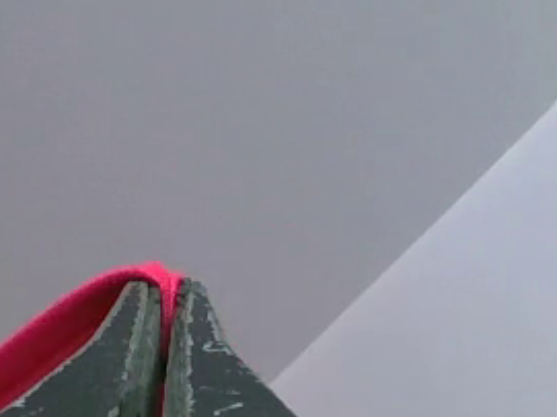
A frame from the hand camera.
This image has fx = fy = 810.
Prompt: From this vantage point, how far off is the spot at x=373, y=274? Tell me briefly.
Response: From the lens, the spot at x=373, y=274 is about 117.0 centimetres away.

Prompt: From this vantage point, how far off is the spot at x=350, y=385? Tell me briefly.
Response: From the lens, the spot at x=350, y=385 is about 113.4 centimetres away.

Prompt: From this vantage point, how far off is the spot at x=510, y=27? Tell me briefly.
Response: From the lens, the spot at x=510, y=27 is about 100.8 centimetres away.

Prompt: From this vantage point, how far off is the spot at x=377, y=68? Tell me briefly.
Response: From the lens, the spot at x=377, y=68 is about 94.9 centimetres away.

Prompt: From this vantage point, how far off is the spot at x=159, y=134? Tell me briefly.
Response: From the lens, the spot at x=159, y=134 is about 86.6 centimetres away.

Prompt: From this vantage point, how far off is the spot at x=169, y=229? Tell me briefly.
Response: From the lens, the spot at x=169, y=229 is about 94.8 centimetres away.

